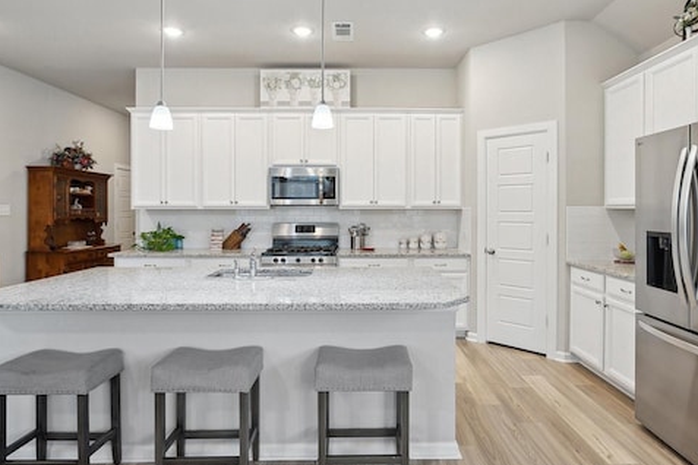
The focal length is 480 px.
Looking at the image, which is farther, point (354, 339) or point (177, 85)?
point (177, 85)

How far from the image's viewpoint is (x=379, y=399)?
251 cm

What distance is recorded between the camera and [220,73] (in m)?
5.40

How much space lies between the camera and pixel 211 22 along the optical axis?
4.10 metres

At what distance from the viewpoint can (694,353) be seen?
226 cm

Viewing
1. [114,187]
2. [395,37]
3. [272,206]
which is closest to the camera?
[395,37]

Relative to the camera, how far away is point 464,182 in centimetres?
495

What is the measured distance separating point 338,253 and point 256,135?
4.99 feet

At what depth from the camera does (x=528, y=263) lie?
14.1 feet

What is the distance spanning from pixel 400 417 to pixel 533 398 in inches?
59.9

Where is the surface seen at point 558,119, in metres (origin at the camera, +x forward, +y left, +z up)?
(4.05, -1.81, 0.98)

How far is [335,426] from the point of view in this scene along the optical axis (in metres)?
2.53

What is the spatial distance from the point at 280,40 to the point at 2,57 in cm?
298

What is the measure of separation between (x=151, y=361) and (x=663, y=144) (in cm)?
289

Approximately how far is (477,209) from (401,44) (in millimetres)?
1763

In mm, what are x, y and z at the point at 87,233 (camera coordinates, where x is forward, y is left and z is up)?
(6727, 3541, -1)

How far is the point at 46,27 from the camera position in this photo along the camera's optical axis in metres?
4.24

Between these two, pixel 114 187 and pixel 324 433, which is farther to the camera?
pixel 114 187

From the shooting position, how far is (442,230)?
529cm

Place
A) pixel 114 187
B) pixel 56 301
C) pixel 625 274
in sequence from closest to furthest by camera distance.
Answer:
1. pixel 56 301
2. pixel 625 274
3. pixel 114 187

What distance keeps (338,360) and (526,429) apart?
1.37 metres

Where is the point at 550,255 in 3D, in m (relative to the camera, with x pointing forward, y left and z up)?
(4.12, -1.76, -0.19)

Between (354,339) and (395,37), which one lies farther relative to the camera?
(395,37)
